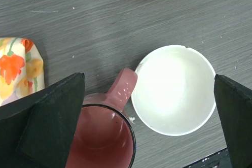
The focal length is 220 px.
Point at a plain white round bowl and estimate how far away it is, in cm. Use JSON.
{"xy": [174, 89], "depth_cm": 33.5}
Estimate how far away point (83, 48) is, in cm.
32.6
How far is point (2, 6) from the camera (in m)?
0.311
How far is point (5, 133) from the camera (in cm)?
6.9
